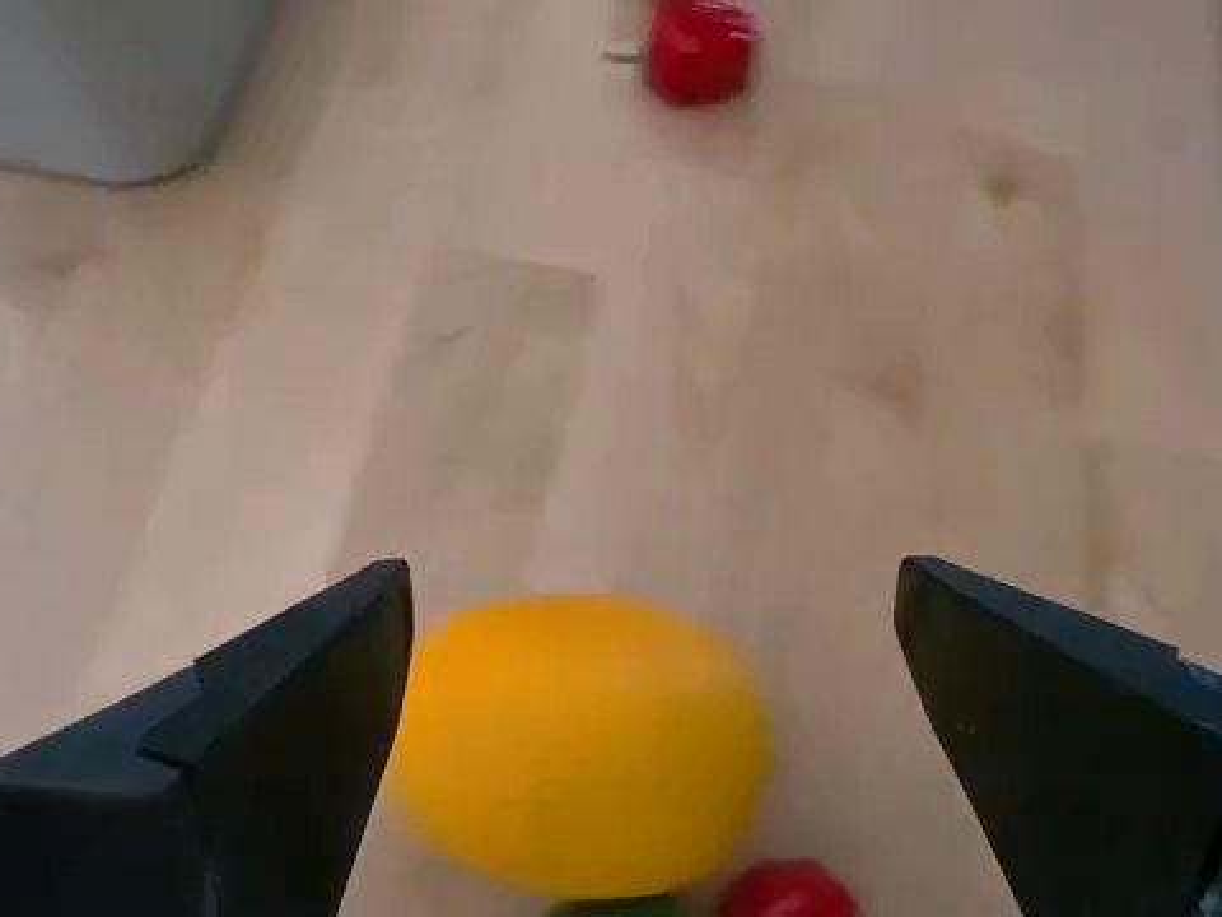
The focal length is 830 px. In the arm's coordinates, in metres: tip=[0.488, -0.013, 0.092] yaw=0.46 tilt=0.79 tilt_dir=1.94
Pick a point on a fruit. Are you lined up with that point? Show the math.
Fruit: at (584, 739)
Going straight down, the gripper lands at: (616, 668)
Gap right in the picture ≈ -0.006 m
Gap up in the picture ≈ -0.012 m
Picture right, in the arm's axes = (cos(yaw), sin(yaw)) = (cos(0.46), sin(0.46)) = (0.896, 0.444)
Picture up, in the arm's axes = (-sin(yaw), cos(yaw)) = (-0.444, 0.896)
Move = gap right × picture right + gap up × picture up = -0.006 × (0.896, 0.444) + (-0.012) × (-0.444, 0.896) = (0.000, -0.013) m
Goal = tip + move = (0.488, -0.013) + (0.000, -0.013) = (0.488, -0.026) m
Length of the move = √(0.000² + (-0.013)²) = 0.013 m
Lined up (within 0.02 m)? 0.013 < 0.02, so yes
